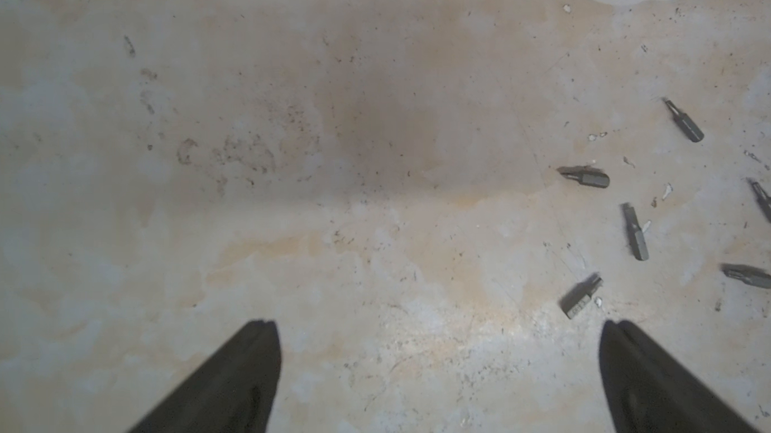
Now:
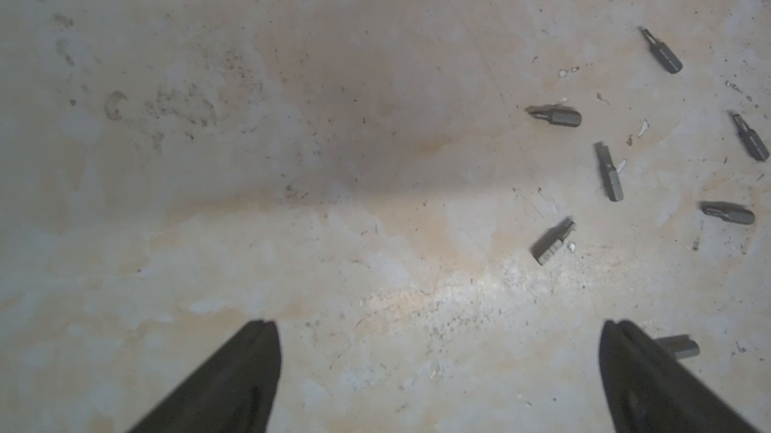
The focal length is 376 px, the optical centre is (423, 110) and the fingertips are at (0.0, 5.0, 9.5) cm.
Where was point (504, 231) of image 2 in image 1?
[535, 284]
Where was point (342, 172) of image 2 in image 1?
[386, 220]
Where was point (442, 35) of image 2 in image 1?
[482, 99]
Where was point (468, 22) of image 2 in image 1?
[506, 88]
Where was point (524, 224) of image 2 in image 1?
[554, 278]
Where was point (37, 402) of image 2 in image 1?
[89, 428]
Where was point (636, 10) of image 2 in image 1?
[660, 82]
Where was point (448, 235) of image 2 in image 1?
[482, 285]
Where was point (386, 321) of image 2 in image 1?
[420, 366]
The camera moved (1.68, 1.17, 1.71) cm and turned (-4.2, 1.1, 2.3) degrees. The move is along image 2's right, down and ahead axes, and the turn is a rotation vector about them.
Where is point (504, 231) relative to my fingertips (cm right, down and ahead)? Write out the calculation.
In image 1: (535, 284)
Lens distortion: small
Corrected for the turn = (535, 284) rotated by (4.2, -1.1, -2.3) degrees = (530, 246)
Parallax in x = 530 − 504 = 26 px
Pixels from centre = 530 − 423 = 107 px
Depth = (focal length × move right − pixels from centre × move ahead) ÷ parallax = (376 × 1.68 − 107 × 1.71) ÷ 26 = (631.68 − 182.97) ÷ 26 = 448.71 ÷ 26 = 17.3 cm
Right of the camera ≈ 3.8 cm
Down from the camera ≈ 5.2 cm
From the fingertips = (right, down, depth) − fingertips = (3.8, 5.2, 17.3) − (0.0, 5.0, 9.5) = (3.8, 0.2, 7.8) cm
Would closing now pinch that exact spot? no
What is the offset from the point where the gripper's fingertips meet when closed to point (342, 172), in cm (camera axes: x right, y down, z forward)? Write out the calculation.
In image 1: (386, 220)
Lens distortion: small
Corrected for the turn = (386, 220) rotated by (4.2, -1.1, -2.3) degrees = (383, 192)
Parallax in x = 383 − 342 = 41 px
Pixels from centre = 383 − 423 = -40 px
Depth = (focal length × move right − pixels from centre × move ahead) ÷ parallax = (376 × 1.68 − (-40) × 1.71) ÷ 41 = (631.68 − (-68.4)) ÷ 41 = 700.08 ÷ 41 = 17.1 cm
Right of the camera ≈ -3.7 cm
Down from the camera ≈ 2.6 cm
From the fingertips = (right, down, depth) − fingertips = (-3.7, 2.6, 17.1) − (0.0, 5.0, 9.5) = (-3.7, -2.4, 7.6) cm
Would closing now pinch that exact spot? no
